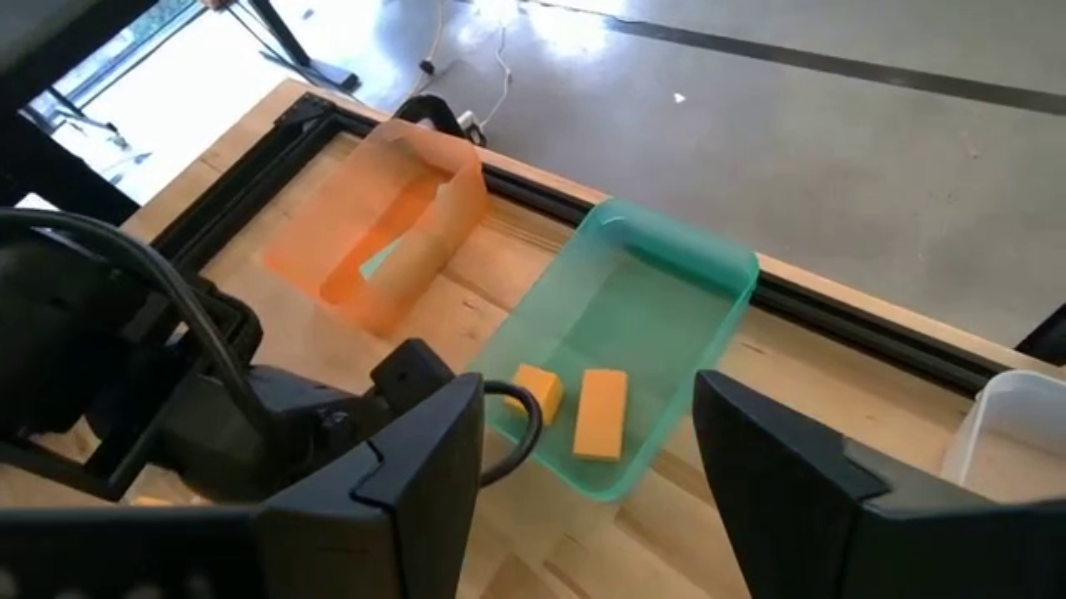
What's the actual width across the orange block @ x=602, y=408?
Side to side, the width of the orange block @ x=602, y=408 is about 3.1 cm.
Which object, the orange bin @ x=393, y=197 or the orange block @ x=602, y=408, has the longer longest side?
Judging true size, the larger of the orange bin @ x=393, y=197 and the orange block @ x=602, y=408 is the orange bin.
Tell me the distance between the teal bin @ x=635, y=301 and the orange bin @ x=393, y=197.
As the crow flies, the teal bin @ x=635, y=301 to the orange bin @ x=393, y=197 is 29.0 cm.
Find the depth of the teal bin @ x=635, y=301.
The distance between the lens and the teal bin @ x=635, y=301 is 42.7 cm.
